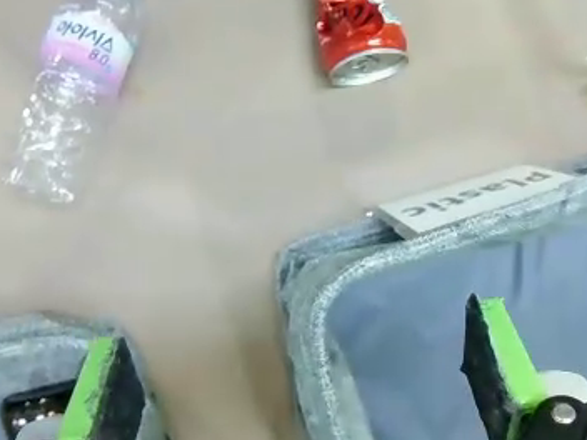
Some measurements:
Query: Kindly provide the distance between pixel (x=379, y=352) and pixel (x=5, y=185).
A) 26 cm
B) 51 cm
Result: A
Query: How far does pixel (x=379, y=352) lie from the point of view of this shot?
A) 64 cm
B) 37 cm
Result: B
Query: Depth reading at pixel (x=17, y=297)?
A) 4 cm
B) 9 cm
C) 17 cm
D) 35 cm
Result: D
Query: How far does the camera sit from pixel (x=461, y=392)?
A) 54 cm
B) 79 cm
C) 25 cm
D) 37 cm
Result: D
